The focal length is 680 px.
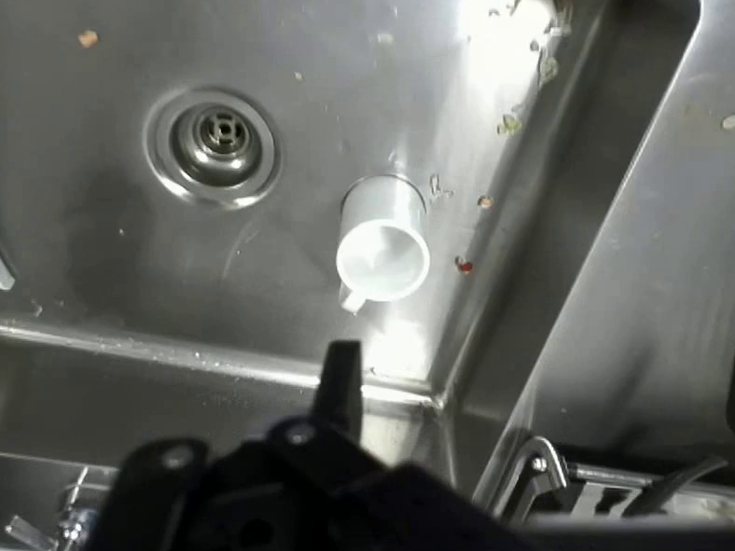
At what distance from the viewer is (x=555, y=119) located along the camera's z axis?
0.623 metres

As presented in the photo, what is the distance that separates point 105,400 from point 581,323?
0.479 metres

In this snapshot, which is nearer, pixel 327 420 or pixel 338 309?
pixel 327 420

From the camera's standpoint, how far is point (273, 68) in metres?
0.622

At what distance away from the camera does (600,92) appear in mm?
569

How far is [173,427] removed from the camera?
2.320 feet

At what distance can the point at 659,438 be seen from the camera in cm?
62.9

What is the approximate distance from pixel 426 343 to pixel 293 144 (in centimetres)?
26.8

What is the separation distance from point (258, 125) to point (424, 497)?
1.952ft

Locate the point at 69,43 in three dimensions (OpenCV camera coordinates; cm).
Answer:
(-25.5, -20.0, 61.4)

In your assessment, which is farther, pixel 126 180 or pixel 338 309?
pixel 338 309

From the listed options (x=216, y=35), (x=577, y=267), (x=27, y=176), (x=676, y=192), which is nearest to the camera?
(x=676, y=192)

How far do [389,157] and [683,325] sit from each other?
1.010 ft

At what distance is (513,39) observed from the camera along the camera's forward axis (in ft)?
1.963

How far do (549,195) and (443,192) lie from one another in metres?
0.105

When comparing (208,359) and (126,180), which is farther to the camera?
(208,359)

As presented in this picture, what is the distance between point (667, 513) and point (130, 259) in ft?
1.890

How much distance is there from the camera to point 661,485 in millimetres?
553

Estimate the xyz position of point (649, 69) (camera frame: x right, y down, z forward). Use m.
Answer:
(0.205, -0.150, 0.487)

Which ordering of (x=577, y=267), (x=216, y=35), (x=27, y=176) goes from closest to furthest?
(x=577, y=267), (x=216, y=35), (x=27, y=176)

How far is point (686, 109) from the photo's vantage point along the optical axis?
46.3cm

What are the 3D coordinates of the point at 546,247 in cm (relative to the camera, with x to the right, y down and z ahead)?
(16.3, -2.6, 61.6)

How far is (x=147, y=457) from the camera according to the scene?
108mm
